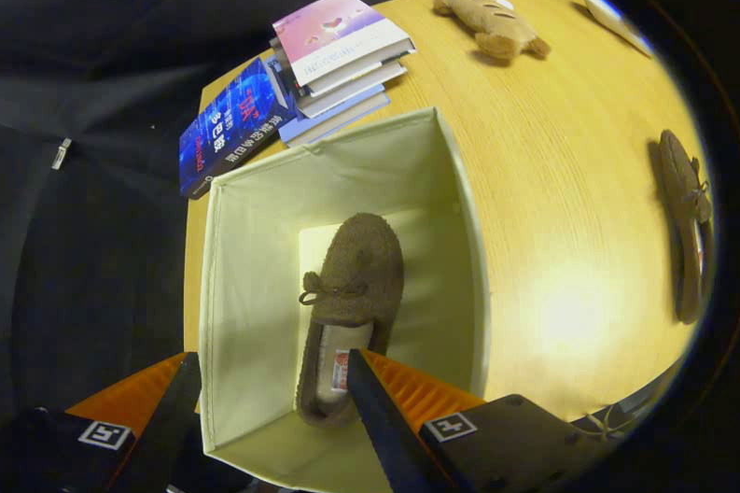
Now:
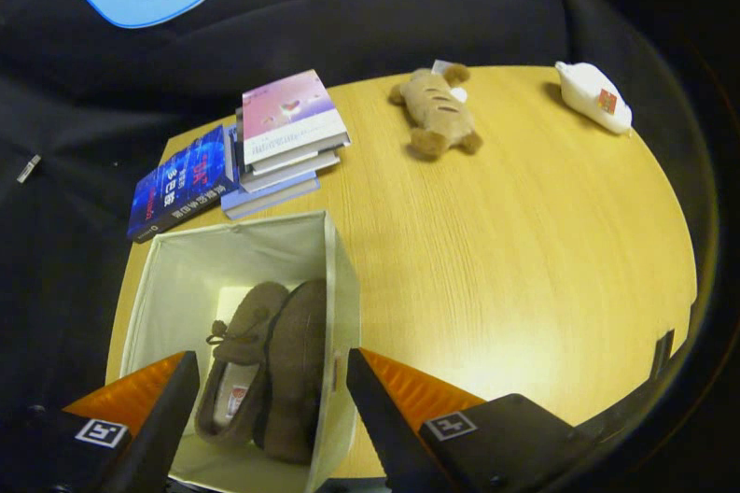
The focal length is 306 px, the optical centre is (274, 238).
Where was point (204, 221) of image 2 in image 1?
[265, 162]
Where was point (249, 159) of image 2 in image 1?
[303, 80]
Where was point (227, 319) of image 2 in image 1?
[318, 270]
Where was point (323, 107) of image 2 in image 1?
[371, 19]
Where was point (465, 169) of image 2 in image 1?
[542, 73]
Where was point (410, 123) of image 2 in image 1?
[467, 31]
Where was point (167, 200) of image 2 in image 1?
[217, 145]
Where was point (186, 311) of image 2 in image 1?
[266, 265]
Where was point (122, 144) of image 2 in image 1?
[155, 105]
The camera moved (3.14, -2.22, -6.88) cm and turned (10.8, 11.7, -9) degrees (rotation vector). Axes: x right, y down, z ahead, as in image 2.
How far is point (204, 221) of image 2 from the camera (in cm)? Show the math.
In image 1: (265, 162)
Lens distortion: too large to triangulate
Depth ≈ 54.8 cm
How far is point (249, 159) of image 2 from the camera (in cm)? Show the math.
In image 1: (303, 80)
Lens distortion: too large to triangulate
Depth ≈ 43.4 cm
